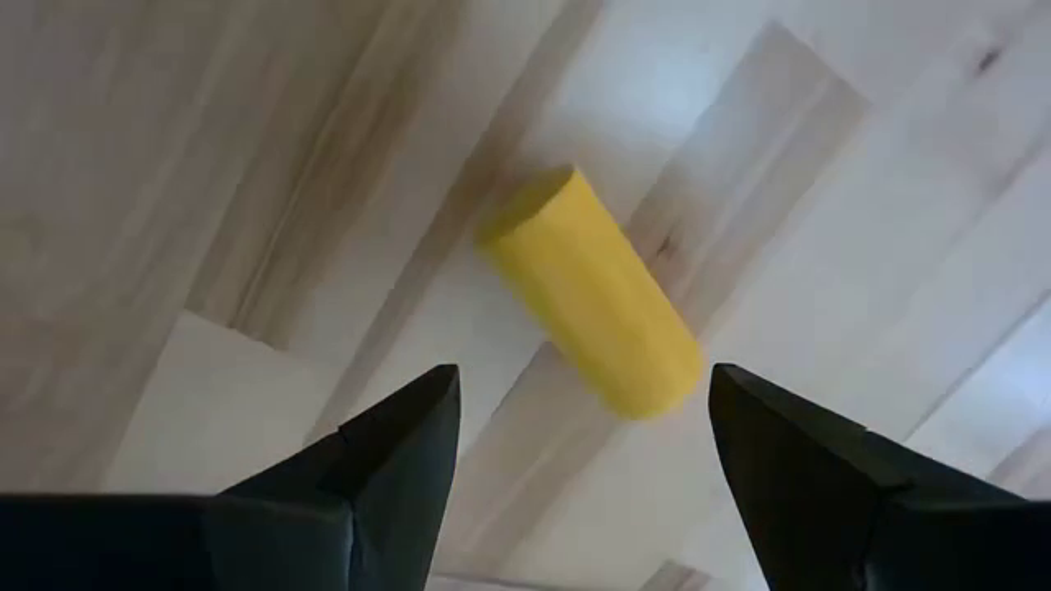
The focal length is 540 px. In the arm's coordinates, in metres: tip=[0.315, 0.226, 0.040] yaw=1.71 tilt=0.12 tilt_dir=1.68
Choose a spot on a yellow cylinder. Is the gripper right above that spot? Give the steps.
Yellow cylinder: at (592, 312)
Where the gripper would land: (566, 349)
Gap right in the image ≈ 0.005 m
Gap up in the image ≈ 0.010 m
Image right, in the arm's axes = (cos(yaw), sin(yaw)) = (cos(1.71), sin(1.71)) = (-0.139, 0.990)
Image up, in the arm's axes = (-sin(yaw), cos(yaw)) = (-0.990, -0.139)
Move = gap right × image right + gap up × image up = 0.005 × (-0.139, 0.990) + 0.010 × (-0.990, -0.139) = (-0.011, 0.004) m
Target = tip + move = (0.315, 0.226) + (-0.011, 0.004) = (0.304, 0.230) m
Length of the move = √((-0.011)² + 0.004²) = 0.012 m
Lined up (within 0.02 m)? 0.012 < 0.02, so yes
